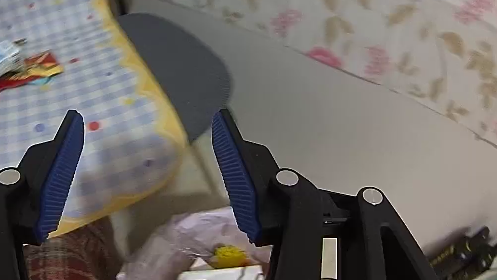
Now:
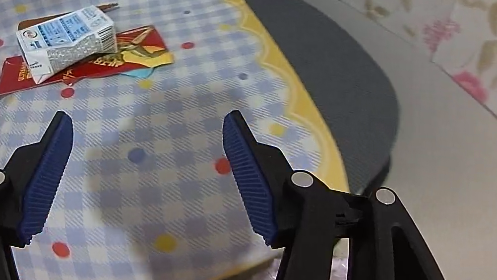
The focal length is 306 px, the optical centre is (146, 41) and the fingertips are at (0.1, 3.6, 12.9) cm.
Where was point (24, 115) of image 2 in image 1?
out of view
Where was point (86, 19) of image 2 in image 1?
[3, 49]
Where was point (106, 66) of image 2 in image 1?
[18, 80]
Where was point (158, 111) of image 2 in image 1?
[52, 103]
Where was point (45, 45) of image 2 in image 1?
out of view
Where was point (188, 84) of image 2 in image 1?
[73, 83]
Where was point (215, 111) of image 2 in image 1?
[88, 97]
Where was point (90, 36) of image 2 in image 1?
[5, 59]
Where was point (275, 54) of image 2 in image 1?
[133, 57]
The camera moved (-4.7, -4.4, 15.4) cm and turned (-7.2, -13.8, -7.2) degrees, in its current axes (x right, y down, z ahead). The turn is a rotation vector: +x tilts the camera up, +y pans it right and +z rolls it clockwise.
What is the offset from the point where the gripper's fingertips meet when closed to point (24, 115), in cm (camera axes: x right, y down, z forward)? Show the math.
Match in image 1: out of view, so can't triangulate
Depth by eye ≈ 28.4 cm
Right of the camera ≈ -12.3 cm
Down from the camera ≈ 7.5 cm
From the fingertips = (right, down, depth) - fingertips = (-12.3, 7.5, 28.4) - (0.1, 3.6, 12.9) = (-12.4, 3.9, 15.5) cm
Between the fingers? no
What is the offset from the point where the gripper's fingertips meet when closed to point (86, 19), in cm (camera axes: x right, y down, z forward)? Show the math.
Match in image 1: (3, 49)
Lens distortion: large, but it has little effect on this depth
Without the rotation = (3, 49) rotated by (7.2, 13.8, 7.2) degrees = (87, -1)
Disparity in y = -1 - 19 = -20 px
Pixels from centre = -1 - 41 = -42 px
Depth = (focal length × move down - pixels from centre × move ahead) / disparity = (306 × (-4.4) - (-42) × 15.4) / (-20) = (-1346.4 - (-646.8)) / (-20) = -699.6 / (-20) = 35.0 cm
Right of the camera = (x - centre x) × depth / focal length = (86 - 146) × 35.0 / 306 = -6.9 cm
Down from the camera = (y - centre y) × depth / focal length = (19 - 41) × 35.0 / 306 = -2.5 cm
From the fingertips = (right, down, depth) - fingertips = (-6.9, -2.5, 35.0) - (0.1, 3.6, 12.9) = (-7.0, -6.1, 22.1) cm
Between the fingers? no
